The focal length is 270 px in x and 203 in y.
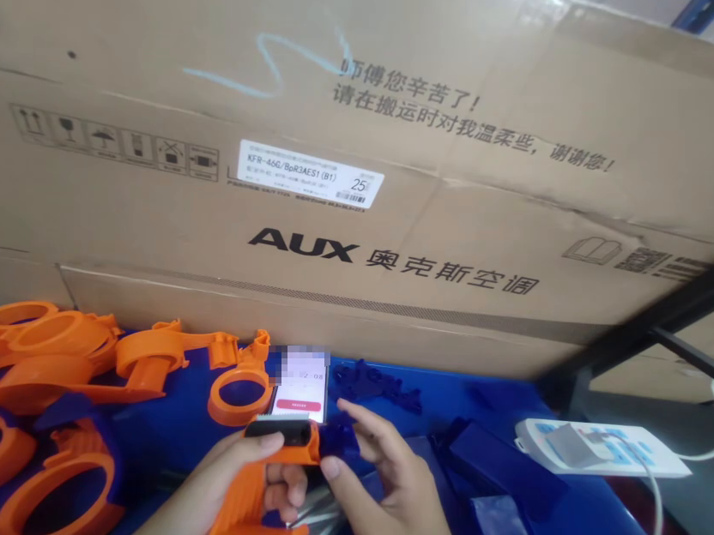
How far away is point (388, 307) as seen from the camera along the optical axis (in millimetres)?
411

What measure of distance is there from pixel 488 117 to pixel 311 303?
343 millimetres

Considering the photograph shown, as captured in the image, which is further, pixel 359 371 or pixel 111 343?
pixel 359 371

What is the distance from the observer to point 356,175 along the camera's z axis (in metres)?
0.282

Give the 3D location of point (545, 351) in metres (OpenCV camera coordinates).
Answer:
(0.314, 0.186, 0.492)

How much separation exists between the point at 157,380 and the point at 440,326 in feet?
1.352

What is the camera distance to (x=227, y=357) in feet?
1.341

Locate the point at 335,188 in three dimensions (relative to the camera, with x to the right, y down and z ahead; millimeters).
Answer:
(-24, -110, 290)

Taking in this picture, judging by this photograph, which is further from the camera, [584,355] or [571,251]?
[584,355]

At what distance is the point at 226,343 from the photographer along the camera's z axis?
0.430 m

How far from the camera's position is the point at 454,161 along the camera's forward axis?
0.285m

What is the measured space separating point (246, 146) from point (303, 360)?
0.406 m

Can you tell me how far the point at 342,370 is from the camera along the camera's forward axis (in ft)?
1.474

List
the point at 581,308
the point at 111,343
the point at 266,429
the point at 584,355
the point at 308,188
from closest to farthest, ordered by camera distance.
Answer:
the point at 266,429
the point at 308,188
the point at 111,343
the point at 581,308
the point at 584,355

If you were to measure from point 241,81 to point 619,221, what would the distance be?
0.434 metres

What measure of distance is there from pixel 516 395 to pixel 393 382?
0.789 feet

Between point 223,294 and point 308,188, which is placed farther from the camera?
point 223,294

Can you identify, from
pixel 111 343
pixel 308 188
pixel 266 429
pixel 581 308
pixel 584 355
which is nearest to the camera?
pixel 266 429

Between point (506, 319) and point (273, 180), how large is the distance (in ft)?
1.375

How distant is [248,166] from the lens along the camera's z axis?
0.266 meters

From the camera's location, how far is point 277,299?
0.390 m

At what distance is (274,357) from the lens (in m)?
0.424

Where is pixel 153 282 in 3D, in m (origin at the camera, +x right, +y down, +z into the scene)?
(-0.284, 0.028, 0.356)
